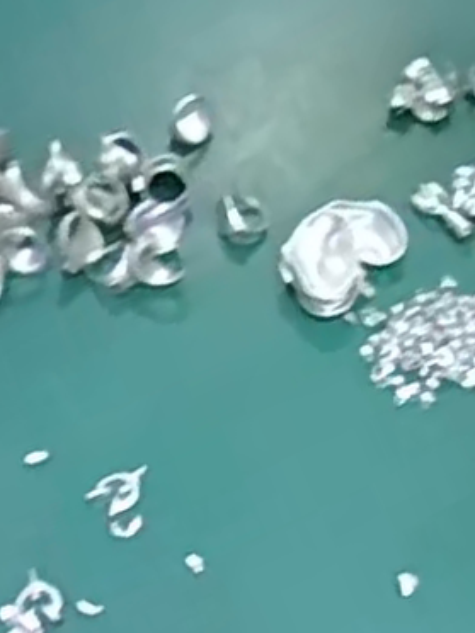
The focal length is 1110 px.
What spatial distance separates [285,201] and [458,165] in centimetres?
9.1

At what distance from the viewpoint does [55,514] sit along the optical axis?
1.483 ft

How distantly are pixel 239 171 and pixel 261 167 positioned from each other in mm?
11

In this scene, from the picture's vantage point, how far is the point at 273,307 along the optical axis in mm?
513

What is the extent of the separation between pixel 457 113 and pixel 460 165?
1.46 inches

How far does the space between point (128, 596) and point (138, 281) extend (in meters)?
0.152

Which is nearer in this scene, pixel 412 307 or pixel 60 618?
pixel 60 618

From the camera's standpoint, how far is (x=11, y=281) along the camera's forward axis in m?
0.517

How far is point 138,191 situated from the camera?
54.0cm

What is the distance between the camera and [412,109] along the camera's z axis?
58.1 centimetres

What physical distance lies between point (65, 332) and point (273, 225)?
4.54 inches

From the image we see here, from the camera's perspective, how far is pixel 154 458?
0.465 meters

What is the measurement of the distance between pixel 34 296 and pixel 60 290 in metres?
0.012

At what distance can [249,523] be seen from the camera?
0.449 m

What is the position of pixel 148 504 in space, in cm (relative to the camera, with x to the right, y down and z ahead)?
(-3.6, 7.7, 45.3)

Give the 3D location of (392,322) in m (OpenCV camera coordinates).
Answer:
(0.071, 0.003, 0.505)

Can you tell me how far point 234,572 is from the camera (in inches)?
17.14

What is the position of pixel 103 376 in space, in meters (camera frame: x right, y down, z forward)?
(-0.059, 0.027, 0.491)

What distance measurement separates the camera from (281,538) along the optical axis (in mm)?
445
